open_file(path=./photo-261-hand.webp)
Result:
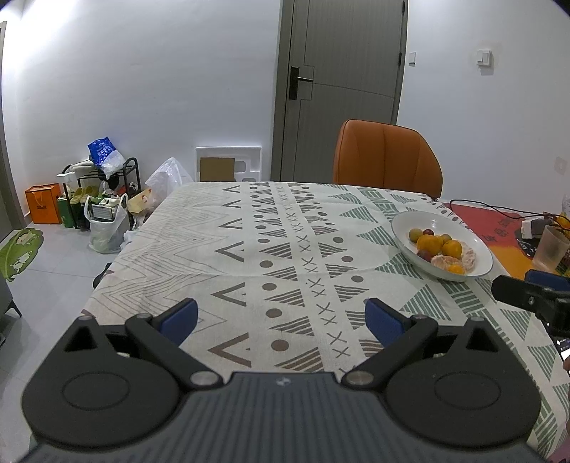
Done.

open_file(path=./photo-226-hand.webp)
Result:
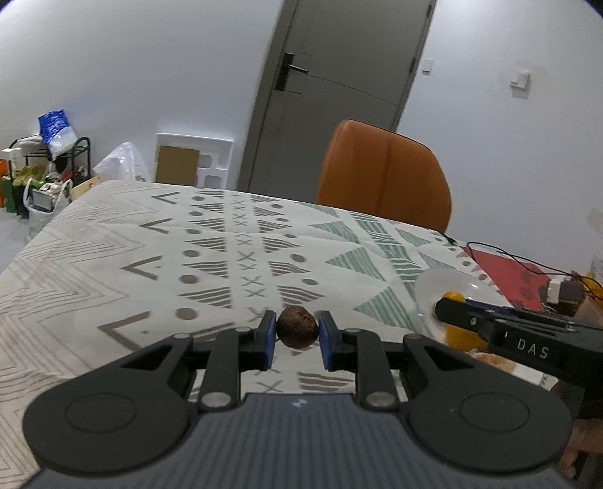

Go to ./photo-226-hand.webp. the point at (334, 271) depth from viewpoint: 334 mm.
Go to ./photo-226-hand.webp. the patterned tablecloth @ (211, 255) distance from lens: 302 mm.
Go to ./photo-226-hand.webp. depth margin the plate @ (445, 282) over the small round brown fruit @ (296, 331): 200 mm.
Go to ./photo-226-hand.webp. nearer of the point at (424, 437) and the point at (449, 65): The point at (424, 437).
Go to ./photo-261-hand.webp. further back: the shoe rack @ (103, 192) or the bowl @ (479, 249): The shoe rack.
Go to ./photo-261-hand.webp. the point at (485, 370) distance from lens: 50 mm.
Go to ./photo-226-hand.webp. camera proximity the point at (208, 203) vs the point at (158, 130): The point at (208, 203).
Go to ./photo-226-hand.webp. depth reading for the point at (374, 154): 733 mm.
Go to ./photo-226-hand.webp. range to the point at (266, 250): 335 mm.
